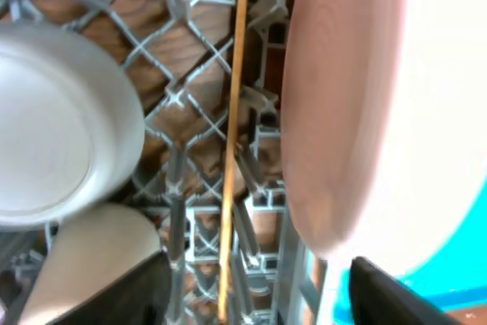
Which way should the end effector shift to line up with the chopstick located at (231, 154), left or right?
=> left
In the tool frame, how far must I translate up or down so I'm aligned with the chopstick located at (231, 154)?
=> 1.1 inches down
